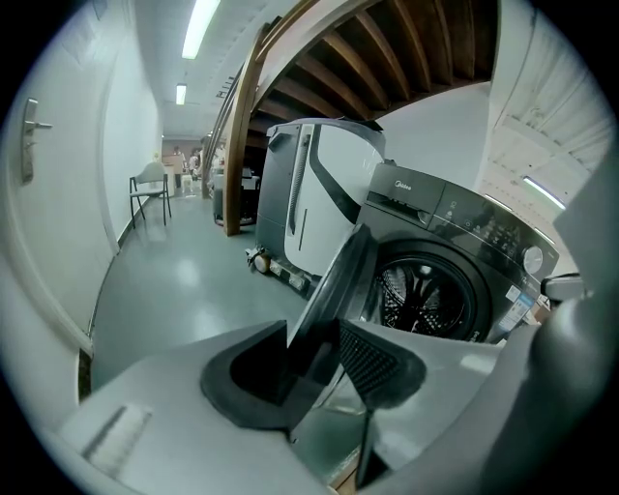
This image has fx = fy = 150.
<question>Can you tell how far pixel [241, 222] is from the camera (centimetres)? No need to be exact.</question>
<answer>roughly 168 cm</answer>
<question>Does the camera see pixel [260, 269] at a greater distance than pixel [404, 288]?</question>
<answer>yes</answer>
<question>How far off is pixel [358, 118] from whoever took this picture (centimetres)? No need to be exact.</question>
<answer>roughly 134 cm</answer>
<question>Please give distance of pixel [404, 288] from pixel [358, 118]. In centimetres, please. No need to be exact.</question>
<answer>roughly 187 cm</answer>
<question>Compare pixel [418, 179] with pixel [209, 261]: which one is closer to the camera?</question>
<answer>pixel [418, 179]</answer>
